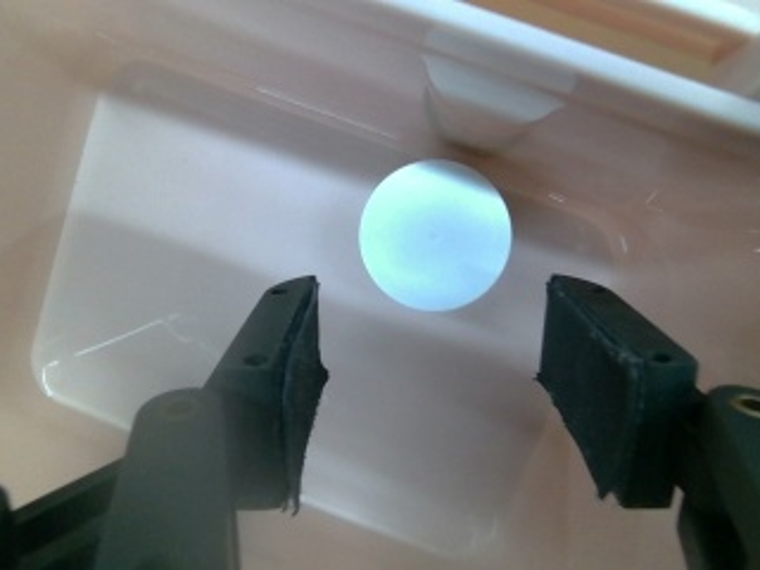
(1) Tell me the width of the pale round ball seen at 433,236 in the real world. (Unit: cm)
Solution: 4.0 cm
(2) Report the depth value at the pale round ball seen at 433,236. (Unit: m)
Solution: 0.136 m
